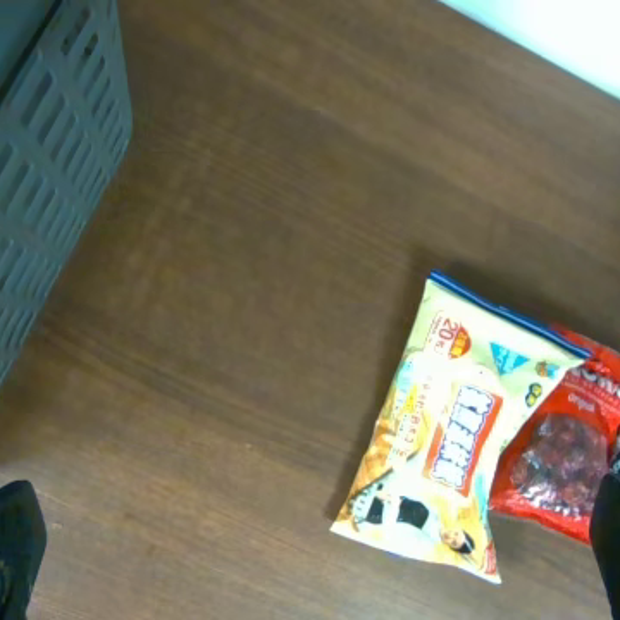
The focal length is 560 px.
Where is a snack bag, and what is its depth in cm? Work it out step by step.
Pixel: (486, 360)
Edges: (413, 559), (509, 312)
Span in pixels = sqrt((509 - 413)^2 + (559 - 312)^2) = 265 px
Physical span ≈ 20.5 cm
Depth = focal length * physical span / span in pixels = 560 * 20.5 / 265 = 43.3 cm
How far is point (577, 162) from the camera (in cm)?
51.0
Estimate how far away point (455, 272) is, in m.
0.48
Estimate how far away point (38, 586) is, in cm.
41.9
